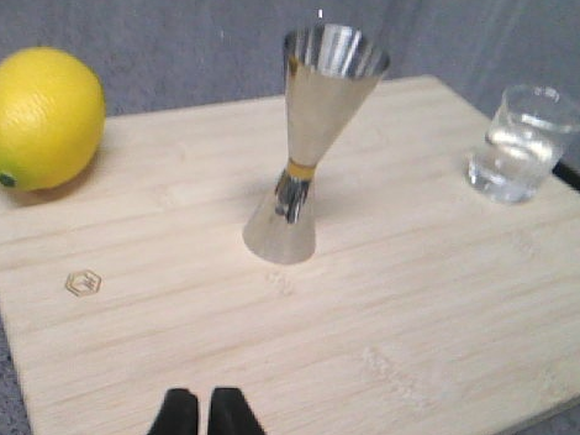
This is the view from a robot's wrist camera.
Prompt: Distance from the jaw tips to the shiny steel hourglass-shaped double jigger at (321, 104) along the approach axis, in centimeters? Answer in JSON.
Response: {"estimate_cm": 16.6}

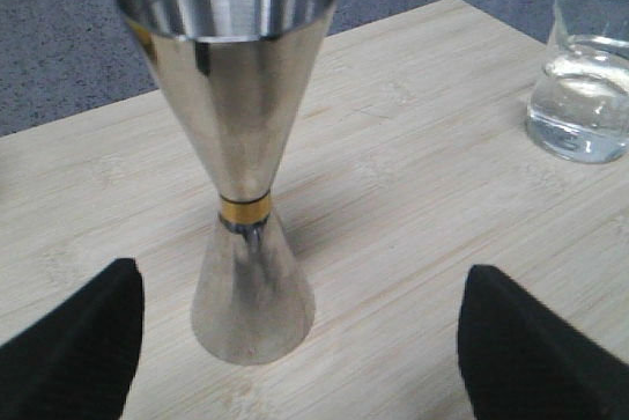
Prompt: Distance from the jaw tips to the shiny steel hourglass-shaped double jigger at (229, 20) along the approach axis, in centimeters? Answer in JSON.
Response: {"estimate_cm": 4.2}

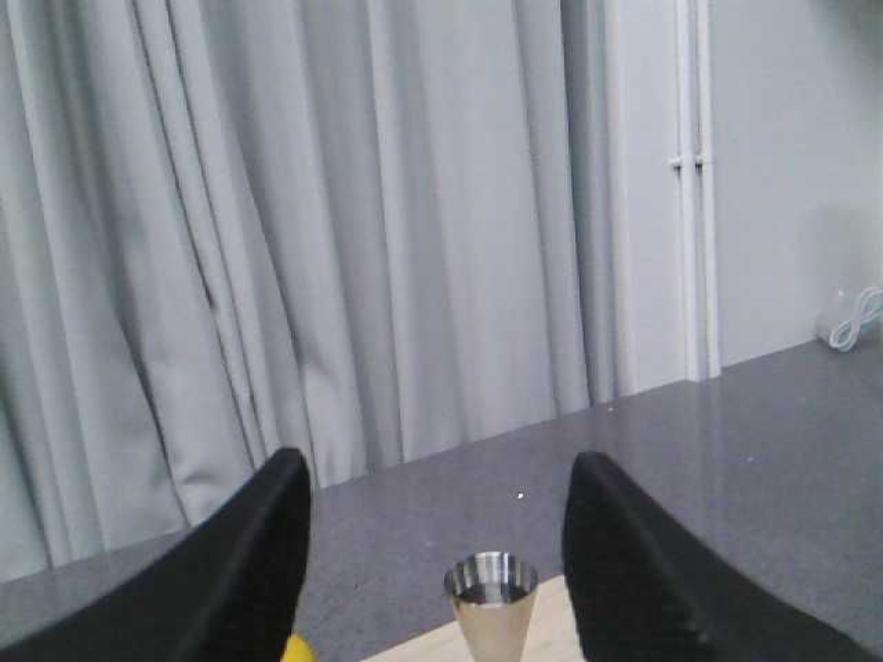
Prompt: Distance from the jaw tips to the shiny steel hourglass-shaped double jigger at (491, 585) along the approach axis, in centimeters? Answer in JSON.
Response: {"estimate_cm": 17.4}

